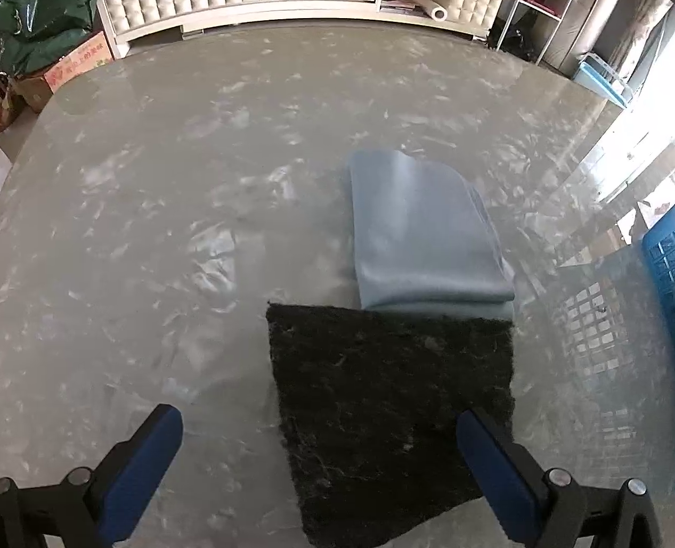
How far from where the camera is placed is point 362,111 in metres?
0.18

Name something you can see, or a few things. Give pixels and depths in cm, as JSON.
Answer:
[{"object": "folded blue cloth", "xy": [424, 237], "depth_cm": 13.5}, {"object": "glossy marble table", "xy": [216, 253], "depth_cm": 13.1}]

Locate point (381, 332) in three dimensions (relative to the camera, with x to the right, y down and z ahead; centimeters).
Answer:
(1.6, 2.0, 11.3)

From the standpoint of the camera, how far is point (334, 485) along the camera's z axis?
3.50 inches

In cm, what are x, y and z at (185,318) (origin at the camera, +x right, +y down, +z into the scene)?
(-6.0, 1.6, 11.8)

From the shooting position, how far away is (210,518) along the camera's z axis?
0.283 feet

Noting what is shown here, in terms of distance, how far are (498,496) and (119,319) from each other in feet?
0.50

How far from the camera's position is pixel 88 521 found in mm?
37

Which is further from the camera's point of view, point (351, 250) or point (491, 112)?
point (491, 112)

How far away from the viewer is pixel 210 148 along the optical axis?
15.7 centimetres

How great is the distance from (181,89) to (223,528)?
250 millimetres

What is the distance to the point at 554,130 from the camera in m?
0.21

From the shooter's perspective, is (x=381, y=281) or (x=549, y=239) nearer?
(x=381, y=281)

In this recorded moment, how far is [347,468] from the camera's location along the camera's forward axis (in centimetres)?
9.2

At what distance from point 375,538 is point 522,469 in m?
0.06

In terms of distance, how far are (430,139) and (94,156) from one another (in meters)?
0.20

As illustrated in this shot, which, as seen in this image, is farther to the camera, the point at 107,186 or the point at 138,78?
the point at 138,78

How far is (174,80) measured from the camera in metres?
0.19
